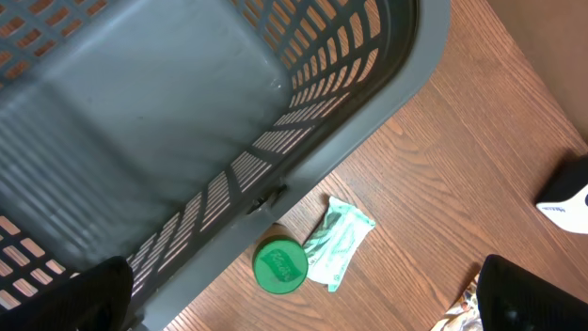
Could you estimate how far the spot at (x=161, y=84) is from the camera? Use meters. Maybe 0.402 meters.
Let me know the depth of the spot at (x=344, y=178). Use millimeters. It's roughly 459 millimeters from the lens.
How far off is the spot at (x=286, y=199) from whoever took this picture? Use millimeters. Its depth is about 164 millimeters.
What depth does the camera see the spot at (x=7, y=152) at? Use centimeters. Approximately 37.3 centimeters.
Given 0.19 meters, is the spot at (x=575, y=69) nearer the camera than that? no
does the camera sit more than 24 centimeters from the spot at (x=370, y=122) no
